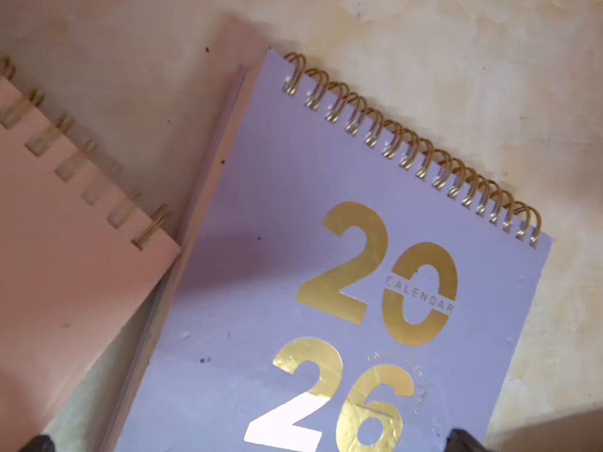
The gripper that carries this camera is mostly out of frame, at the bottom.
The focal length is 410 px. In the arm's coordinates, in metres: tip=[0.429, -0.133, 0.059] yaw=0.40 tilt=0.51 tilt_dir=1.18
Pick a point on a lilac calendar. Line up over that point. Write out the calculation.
Lilac calendar: at (347, 316)
Going straight down, the gripper lands at: (206, 386)
Offset right in the image ≈ 0.050 m
Offset up in the image ≈ 0.014 m
Image right, in the arm's axes = (cos(yaw), sin(yaw)) = (cos(0.40), sin(0.40)) = (0.921, 0.389)
Image up, in the arm's axes = (-sin(yaw), cos(yaw)) = (-0.389, 0.921)
Move = offset right · image right + offset up · image up = 0.050 · (0.921, 0.389) + 0.014 · (-0.389, 0.921) = (0.041, 0.032) m
New position = tip + move = (0.429, -0.133) + (0.041, 0.032) = (0.470, -0.101) m
Distance to move = √(0.041² + 0.032²) = 0.052 m
Lined up before the move (within 0.02 m)? 0.052 ≥ 0.02, so no
